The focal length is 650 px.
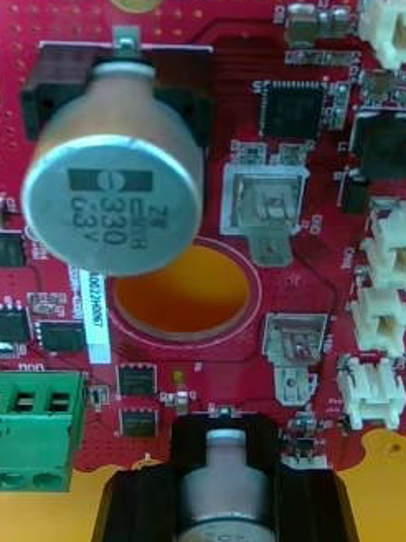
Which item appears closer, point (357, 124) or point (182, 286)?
point (357, 124)

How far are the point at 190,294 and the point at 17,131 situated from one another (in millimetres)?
39

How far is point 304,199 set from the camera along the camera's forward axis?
3.69 inches

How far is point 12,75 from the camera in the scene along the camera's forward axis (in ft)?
0.275

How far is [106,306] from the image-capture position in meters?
0.105

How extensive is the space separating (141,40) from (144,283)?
42 millimetres

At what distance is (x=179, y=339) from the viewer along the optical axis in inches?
4.35

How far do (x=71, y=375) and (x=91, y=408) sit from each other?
11 mm

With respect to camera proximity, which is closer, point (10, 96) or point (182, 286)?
point (10, 96)

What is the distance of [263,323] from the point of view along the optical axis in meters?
0.108

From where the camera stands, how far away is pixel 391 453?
0.133 m

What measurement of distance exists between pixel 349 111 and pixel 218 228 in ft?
0.085

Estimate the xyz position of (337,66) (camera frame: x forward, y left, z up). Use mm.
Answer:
(82, -18, 27)

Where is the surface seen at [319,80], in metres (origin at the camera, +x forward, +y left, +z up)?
(0.083, -0.015, 0.025)

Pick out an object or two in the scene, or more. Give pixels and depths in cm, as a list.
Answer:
- circuit board (263,217): 9.4 cm

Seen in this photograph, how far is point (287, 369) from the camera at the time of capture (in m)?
0.114

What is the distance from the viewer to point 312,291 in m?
0.104
